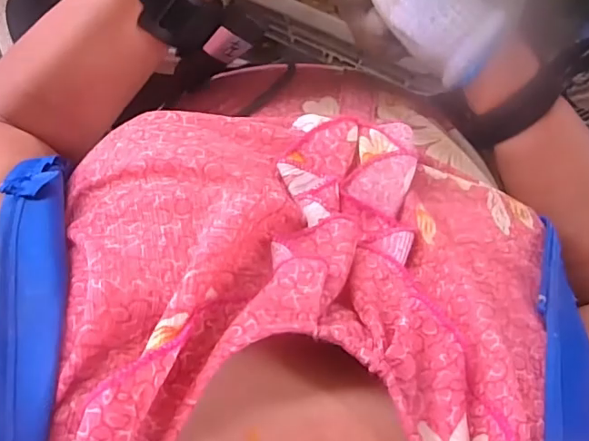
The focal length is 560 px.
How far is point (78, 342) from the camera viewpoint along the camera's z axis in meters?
0.157

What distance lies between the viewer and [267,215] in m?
0.222

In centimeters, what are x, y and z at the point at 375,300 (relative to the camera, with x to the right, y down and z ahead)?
(3.1, 3.1, 21.4)

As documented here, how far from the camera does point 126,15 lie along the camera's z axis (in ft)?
0.957

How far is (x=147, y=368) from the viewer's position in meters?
0.148

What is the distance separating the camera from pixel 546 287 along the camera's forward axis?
0.774 ft

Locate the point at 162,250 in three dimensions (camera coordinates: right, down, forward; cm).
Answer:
(-4.8, 1.2, 20.3)

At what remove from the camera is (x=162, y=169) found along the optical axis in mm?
231

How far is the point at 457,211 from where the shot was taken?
26.8cm

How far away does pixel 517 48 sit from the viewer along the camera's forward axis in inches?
34.20

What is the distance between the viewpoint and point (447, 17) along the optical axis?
0.993 feet

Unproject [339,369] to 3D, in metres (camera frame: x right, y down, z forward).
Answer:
(0.017, 0.054, 0.193)
